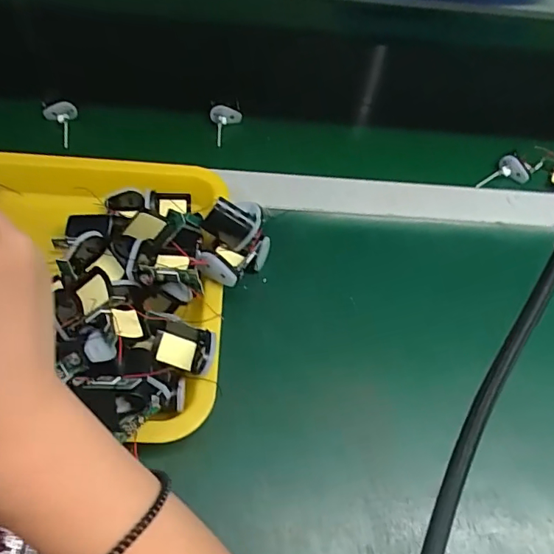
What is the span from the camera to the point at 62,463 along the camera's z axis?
0.616ft

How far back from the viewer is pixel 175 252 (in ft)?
1.234

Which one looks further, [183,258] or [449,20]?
[449,20]

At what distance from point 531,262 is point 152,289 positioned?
359 millimetres

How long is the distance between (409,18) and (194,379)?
688 mm

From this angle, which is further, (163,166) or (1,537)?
(163,166)

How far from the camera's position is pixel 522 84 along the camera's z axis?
93.2cm

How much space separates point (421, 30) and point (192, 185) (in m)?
0.547

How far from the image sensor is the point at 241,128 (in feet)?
1.903

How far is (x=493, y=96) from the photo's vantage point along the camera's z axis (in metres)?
0.976

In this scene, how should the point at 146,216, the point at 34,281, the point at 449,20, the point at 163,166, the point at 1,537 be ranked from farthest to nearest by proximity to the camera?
1. the point at 449,20
2. the point at 163,166
3. the point at 146,216
4. the point at 1,537
5. the point at 34,281

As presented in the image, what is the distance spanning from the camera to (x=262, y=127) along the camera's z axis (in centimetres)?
58.5

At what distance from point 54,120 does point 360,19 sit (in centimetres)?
49.2

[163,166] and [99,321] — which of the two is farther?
[163,166]

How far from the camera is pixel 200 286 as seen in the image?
360 millimetres

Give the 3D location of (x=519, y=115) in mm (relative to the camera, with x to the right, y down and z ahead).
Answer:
(487, -326, 1001)

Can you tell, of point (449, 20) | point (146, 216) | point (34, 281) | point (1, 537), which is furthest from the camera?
point (449, 20)

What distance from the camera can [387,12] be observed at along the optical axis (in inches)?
29.98

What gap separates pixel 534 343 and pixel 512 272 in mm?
97

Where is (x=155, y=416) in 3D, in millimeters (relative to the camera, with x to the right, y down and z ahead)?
(-82, 95, 337)

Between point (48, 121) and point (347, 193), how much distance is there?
34.3 centimetres

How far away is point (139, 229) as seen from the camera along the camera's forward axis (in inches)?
14.73

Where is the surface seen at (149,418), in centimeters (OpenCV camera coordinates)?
(-8.6, 9.5, 33.5)
